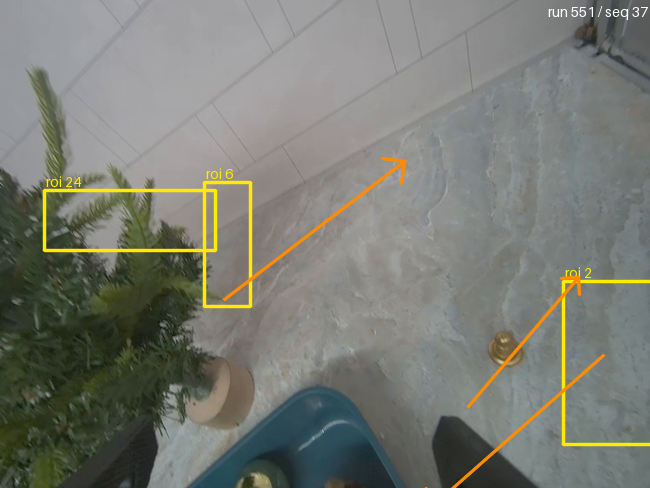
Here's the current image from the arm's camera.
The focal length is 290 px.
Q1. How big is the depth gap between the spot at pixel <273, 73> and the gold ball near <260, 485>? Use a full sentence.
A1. Along the viewing axis, the spot at pixel <273, 73> lies beyond the gold ball near <260, 485> by 18.5 cm.

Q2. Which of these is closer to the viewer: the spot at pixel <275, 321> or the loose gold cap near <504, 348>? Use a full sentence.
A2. The nearer to the camera, of the spot at pixel <275, 321> and the loose gold cap near <504, 348>, is the loose gold cap near <504, 348>.

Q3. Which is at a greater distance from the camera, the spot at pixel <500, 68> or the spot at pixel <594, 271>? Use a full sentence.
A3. Ranking the spot at pixel <500, 68> and the spot at pixel <594, 271> by depth, the farther comes out as the spot at pixel <500, 68>.

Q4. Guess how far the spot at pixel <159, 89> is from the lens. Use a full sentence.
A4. Judging by eye, the spot at pixel <159, 89> is 44.2 cm from the camera.

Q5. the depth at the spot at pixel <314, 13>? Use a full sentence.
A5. From where the picture was taken, the spot at pixel <314, 13> is about 40.9 cm away.

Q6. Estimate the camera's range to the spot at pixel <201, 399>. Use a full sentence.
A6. The estimated depth of the spot at pixel <201, 399> from the camera is 34.0 cm.

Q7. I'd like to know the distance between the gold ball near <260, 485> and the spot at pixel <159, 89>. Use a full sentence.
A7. The straight-line distance between the gold ball near <260, 485> and the spot at pixel <159, 89> is 51.2 cm.

